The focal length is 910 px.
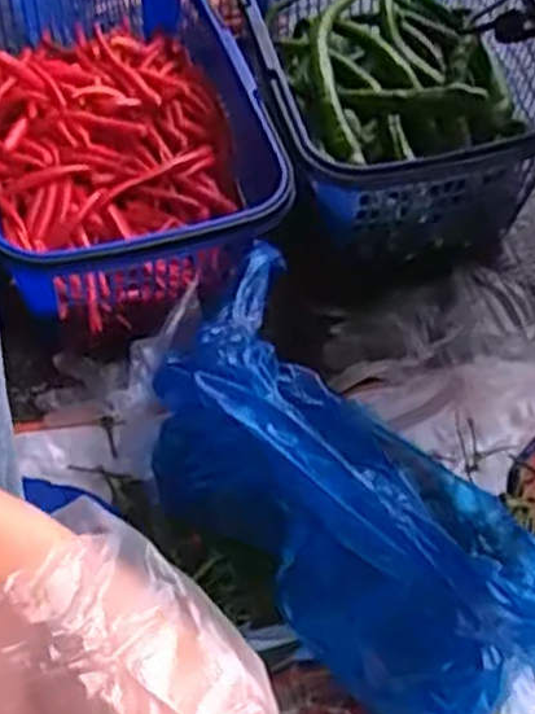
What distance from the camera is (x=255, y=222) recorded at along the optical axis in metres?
0.65

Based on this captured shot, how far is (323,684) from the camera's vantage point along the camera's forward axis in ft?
2.06

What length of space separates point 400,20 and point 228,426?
17.53 inches

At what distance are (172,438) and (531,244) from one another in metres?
0.40

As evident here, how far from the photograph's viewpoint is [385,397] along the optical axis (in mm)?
736

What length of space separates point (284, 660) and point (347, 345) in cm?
26.0

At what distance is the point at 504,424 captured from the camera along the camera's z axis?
2.380 feet

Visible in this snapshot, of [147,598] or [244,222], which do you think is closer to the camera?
[147,598]

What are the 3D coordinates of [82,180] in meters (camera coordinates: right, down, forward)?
(-0.150, -0.142, 0.738)

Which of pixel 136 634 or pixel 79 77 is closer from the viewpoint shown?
pixel 136 634

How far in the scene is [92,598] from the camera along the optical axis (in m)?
0.21

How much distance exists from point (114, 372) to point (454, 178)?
0.986 feet

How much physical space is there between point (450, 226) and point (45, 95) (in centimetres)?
35.1

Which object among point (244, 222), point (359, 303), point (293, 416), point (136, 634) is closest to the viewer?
point (136, 634)

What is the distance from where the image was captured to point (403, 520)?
1.650ft

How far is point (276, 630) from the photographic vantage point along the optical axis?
0.64 metres

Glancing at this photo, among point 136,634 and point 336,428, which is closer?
point 136,634

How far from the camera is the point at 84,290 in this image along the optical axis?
2.265 feet

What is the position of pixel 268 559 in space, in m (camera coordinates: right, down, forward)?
(0.001, 0.147, 0.654)

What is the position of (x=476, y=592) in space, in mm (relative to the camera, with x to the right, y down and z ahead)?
(112, 127, 489)

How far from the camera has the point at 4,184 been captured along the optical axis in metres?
0.72

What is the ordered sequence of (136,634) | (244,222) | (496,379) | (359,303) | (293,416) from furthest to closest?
(359,303), (496,379), (244,222), (293,416), (136,634)

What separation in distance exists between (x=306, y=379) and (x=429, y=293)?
0.24m
